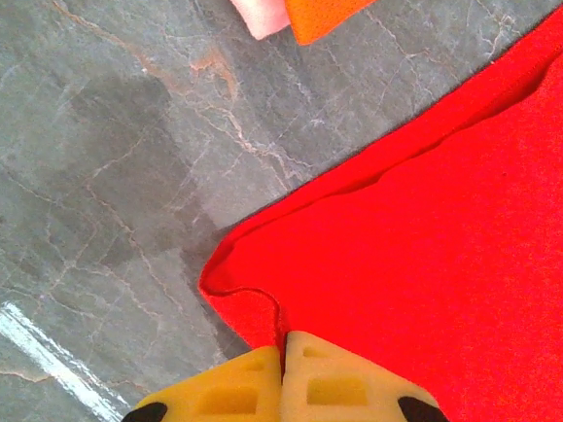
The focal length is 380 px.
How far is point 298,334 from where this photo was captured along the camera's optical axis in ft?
0.304

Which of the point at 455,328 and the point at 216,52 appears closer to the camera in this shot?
the point at 216,52

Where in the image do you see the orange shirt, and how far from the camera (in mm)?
[332, 3], 111 mm

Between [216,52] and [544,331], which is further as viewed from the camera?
[544,331]

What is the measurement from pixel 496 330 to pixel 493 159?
3.71 inches

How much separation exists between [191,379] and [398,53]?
0.508 ft

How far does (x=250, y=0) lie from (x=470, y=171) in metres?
0.131

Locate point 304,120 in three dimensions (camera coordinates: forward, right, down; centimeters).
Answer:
(15.9, 1.0, -3.8)

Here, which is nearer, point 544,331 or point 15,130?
point 15,130

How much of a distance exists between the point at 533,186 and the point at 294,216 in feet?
0.440

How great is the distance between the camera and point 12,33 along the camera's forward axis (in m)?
0.117

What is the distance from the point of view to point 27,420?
146 mm

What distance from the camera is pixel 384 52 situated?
165mm

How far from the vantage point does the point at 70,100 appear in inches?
4.98

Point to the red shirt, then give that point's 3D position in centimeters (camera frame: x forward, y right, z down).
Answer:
(439, 253), at (19.1, 7.9, 2.1)

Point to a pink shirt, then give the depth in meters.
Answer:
(255, 3), 0.125 meters

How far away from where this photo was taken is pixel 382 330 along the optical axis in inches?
7.39

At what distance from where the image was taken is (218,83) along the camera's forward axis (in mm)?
143

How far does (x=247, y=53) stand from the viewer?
14.4cm

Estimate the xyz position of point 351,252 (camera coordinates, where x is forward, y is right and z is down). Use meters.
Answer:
(0.177, 0.032, 0.019)

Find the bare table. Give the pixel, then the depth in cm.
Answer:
(89, 174), 13.4 cm
